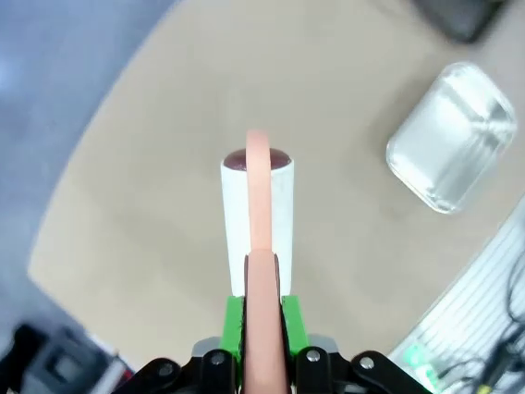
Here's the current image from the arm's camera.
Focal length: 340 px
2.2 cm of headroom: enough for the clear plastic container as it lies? no
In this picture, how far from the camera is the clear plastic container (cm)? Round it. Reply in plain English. The camera sees the clear plastic container at a depth of 41 cm.
